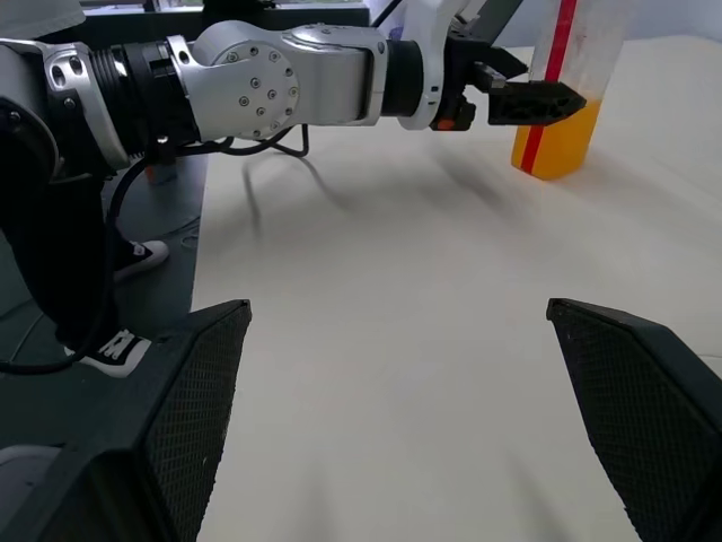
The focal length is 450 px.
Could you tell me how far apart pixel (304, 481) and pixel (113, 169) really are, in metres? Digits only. 0.22
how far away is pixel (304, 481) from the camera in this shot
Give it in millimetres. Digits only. 174
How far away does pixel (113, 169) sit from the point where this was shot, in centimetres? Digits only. 27
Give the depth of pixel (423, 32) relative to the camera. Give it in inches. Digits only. 11
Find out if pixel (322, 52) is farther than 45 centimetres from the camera nope
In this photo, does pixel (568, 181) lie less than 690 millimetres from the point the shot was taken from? yep
